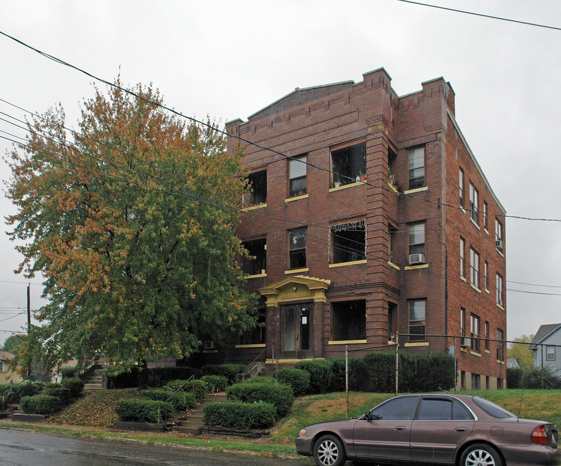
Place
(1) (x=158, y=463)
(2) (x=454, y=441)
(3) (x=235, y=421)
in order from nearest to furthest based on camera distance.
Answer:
(2) (x=454, y=441) → (1) (x=158, y=463) → (3) (x=235, y=421)

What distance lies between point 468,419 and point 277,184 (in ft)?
65.0

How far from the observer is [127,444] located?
53.6ft

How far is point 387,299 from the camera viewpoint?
80.9 feet

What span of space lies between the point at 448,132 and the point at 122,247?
1578 cm

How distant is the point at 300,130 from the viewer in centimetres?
2830

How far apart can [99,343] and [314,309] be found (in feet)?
31.0

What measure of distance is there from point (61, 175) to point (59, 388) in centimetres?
1030

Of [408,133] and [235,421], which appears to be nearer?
[235,421]

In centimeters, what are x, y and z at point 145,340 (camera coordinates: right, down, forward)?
(-499, 395, 2122)

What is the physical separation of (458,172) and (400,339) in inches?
357

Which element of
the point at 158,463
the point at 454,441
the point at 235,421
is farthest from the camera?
the point at 235,421

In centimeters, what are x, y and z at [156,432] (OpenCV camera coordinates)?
(-410, 657, 1897)

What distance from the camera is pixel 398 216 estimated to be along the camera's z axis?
26516mm

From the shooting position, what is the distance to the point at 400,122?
27.0 meters

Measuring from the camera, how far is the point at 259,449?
1456 cm

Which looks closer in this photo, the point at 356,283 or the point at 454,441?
the point at 454,441

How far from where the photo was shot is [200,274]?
23641 mm

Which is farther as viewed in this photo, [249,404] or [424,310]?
[424,310]

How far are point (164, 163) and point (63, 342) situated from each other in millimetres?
7671

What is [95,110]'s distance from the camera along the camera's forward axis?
78.8ft

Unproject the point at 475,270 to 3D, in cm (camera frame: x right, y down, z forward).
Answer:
(1038, 202, 3064)

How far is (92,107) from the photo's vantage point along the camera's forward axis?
24141mm
